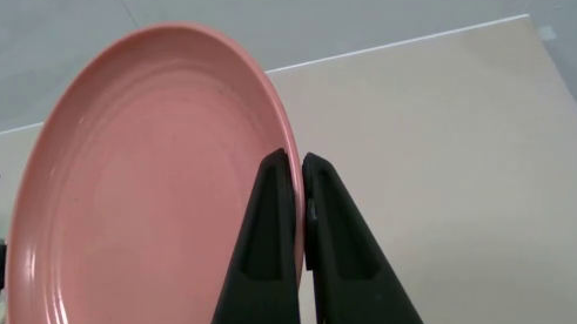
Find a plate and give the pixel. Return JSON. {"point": [141, 198]}
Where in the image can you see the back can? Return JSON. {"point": null}
